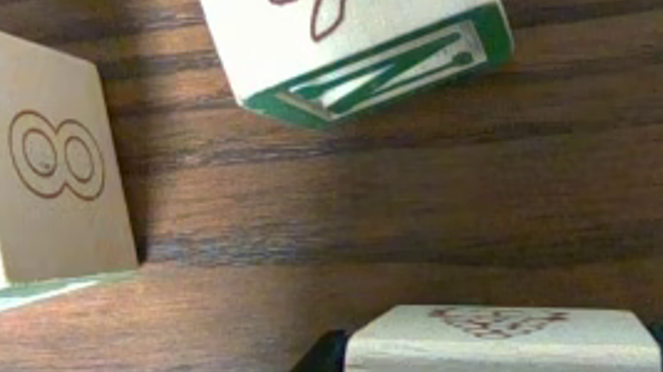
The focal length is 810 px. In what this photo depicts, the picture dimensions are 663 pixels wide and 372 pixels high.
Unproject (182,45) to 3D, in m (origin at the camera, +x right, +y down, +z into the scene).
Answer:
(-0.021, -0.020, 0.120)

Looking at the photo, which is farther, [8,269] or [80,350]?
[80,350]

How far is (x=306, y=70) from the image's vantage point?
83 mm

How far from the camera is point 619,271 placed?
0.10m

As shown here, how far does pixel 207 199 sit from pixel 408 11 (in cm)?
4.9

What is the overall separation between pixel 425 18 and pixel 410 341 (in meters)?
0.03

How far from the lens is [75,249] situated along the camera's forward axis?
0.10 meters

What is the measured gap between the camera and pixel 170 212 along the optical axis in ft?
0.39

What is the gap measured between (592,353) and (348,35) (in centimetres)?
3.9

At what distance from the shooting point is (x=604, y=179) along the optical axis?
103 mm

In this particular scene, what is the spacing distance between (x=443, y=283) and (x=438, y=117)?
0.88 inches

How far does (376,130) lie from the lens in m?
0.11

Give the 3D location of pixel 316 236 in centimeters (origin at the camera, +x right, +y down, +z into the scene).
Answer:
(-0.1, 0.7, 11.3)

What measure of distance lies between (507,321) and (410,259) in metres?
0.02

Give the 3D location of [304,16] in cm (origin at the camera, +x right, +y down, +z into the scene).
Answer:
(-0.3, -1.7, 8.3)

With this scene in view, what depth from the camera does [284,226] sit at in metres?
0.11

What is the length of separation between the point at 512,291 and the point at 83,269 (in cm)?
5.3

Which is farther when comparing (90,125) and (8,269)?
(90,125)

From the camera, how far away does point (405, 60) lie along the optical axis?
0.09m

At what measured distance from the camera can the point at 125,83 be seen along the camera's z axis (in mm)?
122
